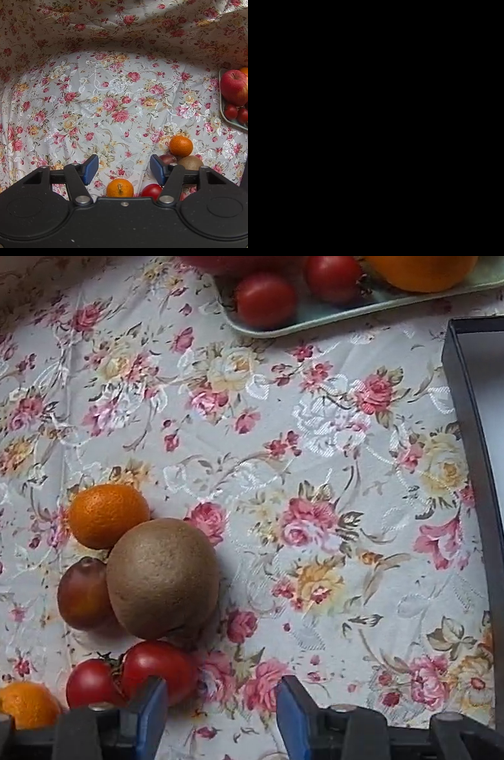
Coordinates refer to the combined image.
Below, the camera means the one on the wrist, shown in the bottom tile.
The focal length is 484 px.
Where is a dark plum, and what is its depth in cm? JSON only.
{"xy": [84, 591], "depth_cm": 22.7}
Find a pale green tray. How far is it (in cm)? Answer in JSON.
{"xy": [377, 306], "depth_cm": 22.3}
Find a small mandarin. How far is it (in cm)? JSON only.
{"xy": [29, 703], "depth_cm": 23.2}
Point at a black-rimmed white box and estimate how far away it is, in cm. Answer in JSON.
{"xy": [481, 479], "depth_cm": 18.5}
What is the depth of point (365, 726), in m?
0.085
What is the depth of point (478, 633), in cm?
20.1
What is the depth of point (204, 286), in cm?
26.6
